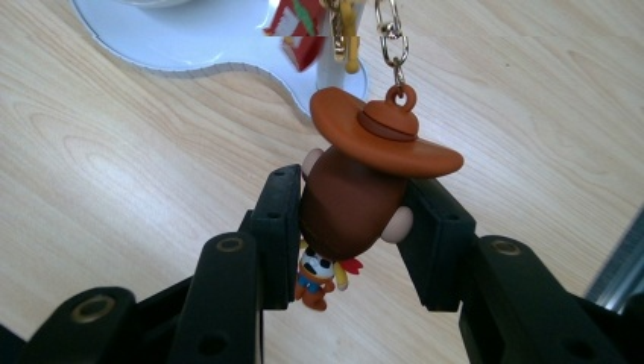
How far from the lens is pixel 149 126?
0.251 metres

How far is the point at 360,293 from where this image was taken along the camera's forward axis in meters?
0.257

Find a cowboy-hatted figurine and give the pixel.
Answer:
(357, 199)

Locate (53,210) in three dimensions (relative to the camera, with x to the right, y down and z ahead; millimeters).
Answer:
(-202, 21, 247)

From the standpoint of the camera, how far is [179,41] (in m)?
0.239

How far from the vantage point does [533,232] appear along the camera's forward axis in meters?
0.263

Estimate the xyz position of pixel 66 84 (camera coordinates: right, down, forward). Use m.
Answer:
(-0.194, -0.074, 0.248)

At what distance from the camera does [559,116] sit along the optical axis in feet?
0.872

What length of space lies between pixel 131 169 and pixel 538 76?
0.329 meters

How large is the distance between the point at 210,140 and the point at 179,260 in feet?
0.310

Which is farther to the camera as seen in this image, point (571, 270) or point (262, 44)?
point (571, 270)

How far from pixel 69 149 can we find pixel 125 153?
0.138ft

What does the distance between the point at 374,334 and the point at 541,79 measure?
0.244 metres

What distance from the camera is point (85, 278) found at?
0.247 m

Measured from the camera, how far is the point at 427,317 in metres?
0.259

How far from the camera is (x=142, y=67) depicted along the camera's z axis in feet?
0.821

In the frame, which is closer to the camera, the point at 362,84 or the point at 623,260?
the point at 362,84
